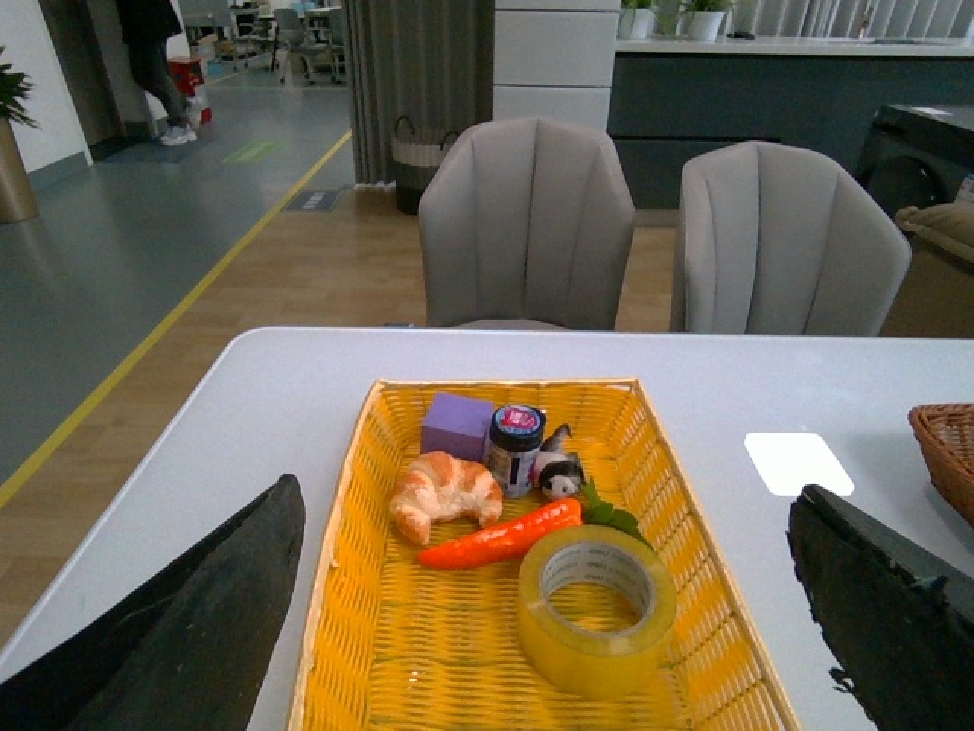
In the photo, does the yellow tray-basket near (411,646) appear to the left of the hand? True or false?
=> true
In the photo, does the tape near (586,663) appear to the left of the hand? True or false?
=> false
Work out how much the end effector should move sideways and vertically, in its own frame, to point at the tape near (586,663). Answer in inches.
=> 2.2 inches right, then 11.1 inches down
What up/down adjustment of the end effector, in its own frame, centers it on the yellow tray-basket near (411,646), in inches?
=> 12.3 inches down
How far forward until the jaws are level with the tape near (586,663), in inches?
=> around 6.4 inches
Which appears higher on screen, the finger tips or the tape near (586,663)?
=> the finger tips
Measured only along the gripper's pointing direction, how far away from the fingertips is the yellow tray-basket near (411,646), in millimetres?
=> around 198 millimetres
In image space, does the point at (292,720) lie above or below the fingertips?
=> below
